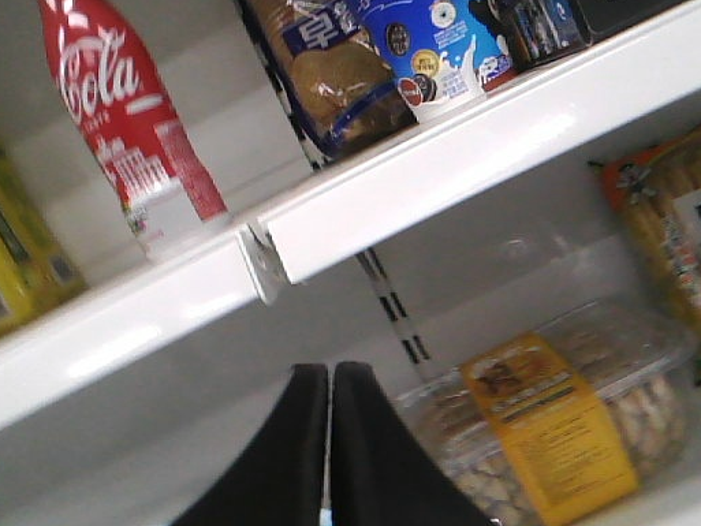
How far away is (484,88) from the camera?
0.394 meters

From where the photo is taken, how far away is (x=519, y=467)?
0.464m

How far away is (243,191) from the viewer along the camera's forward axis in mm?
649

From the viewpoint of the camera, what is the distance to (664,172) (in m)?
0.575

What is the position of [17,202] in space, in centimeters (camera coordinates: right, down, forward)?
(-30.7, -5.5, 61.7)

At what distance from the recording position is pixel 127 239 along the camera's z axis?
666 mm

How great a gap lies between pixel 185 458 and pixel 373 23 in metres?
0.509

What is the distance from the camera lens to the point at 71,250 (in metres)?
0.669

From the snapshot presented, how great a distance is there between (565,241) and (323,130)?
0.848 ft

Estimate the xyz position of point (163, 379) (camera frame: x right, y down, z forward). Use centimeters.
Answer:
(-19.4, 12.0, 70.0)

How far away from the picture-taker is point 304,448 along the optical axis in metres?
0.087

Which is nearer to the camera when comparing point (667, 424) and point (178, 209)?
point (178, 209)

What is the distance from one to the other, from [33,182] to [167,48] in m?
0.189

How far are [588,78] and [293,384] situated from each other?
0.204 metres

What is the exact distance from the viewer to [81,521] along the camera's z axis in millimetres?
750

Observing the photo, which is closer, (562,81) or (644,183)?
(562,81)

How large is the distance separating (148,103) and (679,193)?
1.426ft

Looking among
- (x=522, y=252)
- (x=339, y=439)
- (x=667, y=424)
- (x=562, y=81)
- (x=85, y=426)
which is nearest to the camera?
(x=339, y=439)

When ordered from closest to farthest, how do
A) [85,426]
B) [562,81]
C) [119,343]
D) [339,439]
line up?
[339,439] < [562,81] < [119,343] < [85,426]

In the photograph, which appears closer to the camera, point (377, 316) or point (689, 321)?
point (689, 321)

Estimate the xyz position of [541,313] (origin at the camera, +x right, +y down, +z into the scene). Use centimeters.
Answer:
(18.2, 4.8, 65.3)

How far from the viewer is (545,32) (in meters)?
0.345

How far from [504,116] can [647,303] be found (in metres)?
0.440
